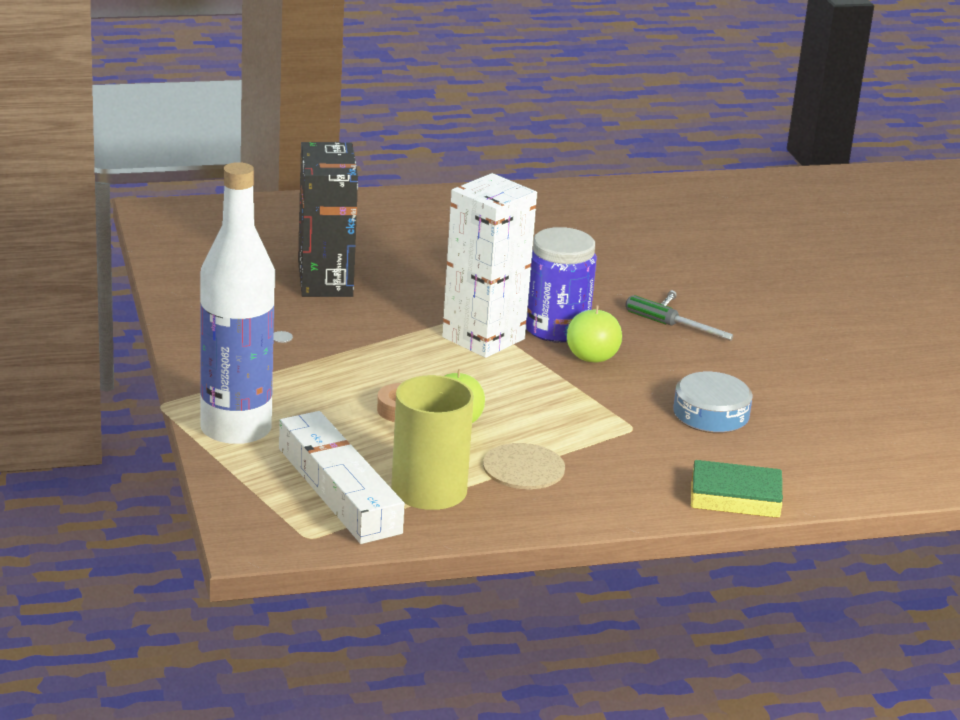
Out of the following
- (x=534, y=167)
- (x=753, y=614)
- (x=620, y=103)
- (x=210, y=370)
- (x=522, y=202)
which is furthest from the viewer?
(x=620, y=103)

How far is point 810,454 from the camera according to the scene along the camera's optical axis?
2.304 m

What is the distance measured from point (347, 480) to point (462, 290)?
0.386m

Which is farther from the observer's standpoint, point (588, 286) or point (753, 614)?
point (753, 614)

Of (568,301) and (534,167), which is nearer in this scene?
(568,301)

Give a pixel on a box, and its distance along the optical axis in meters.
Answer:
(341, 477), 2.130 meters

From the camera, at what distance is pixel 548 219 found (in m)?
2.793

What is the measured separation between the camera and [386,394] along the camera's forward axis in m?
2.320

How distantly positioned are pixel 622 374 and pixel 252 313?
478mm

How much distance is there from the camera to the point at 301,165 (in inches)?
100.47

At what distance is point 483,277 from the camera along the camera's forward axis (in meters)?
2.405

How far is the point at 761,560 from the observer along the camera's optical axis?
3670 mm

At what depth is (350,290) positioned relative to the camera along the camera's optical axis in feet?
8.386

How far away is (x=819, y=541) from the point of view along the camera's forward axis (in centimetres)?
220.0

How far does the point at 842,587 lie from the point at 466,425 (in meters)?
1.643

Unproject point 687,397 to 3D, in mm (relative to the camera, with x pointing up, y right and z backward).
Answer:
(-41, 228, -2327)

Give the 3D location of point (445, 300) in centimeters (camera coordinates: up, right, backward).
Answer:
(6.9, -4.0, -246.0)

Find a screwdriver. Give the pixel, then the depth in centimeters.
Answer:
[668, 316], 253.7 centimeters

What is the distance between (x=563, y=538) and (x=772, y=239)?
796mm
